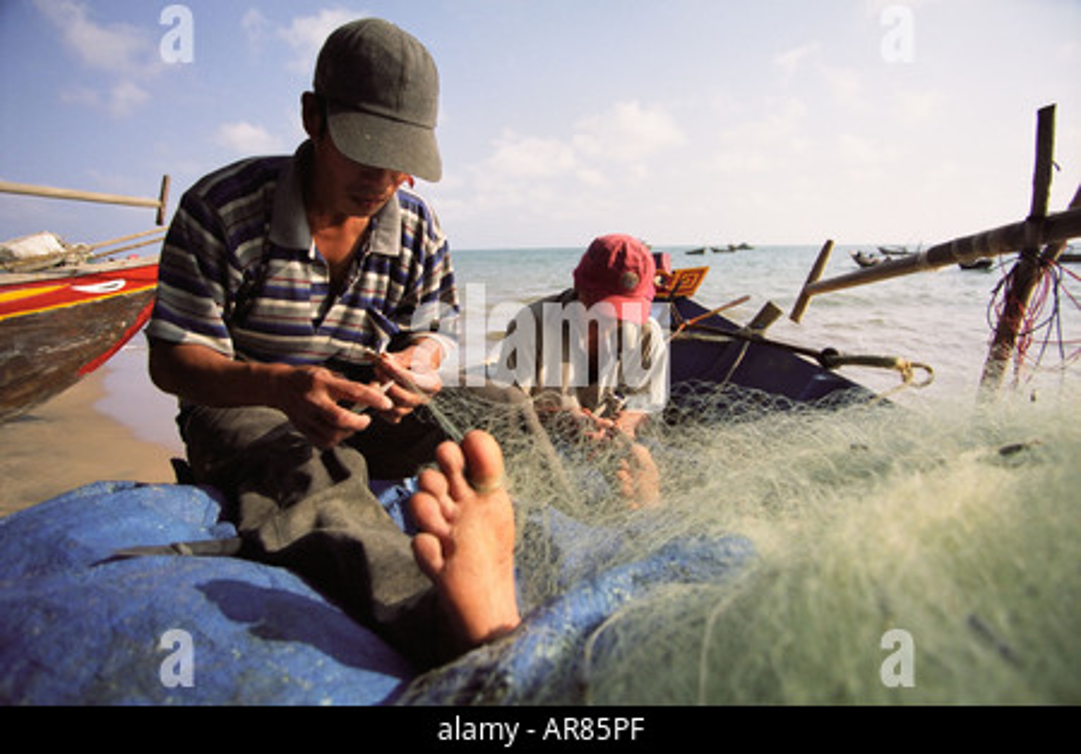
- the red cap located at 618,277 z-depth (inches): 62.1
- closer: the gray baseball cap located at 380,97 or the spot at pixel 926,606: spot at pixel 926,606
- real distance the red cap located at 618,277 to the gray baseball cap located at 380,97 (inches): 29.9
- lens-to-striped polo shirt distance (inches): 42.8
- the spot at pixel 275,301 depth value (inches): 43.0
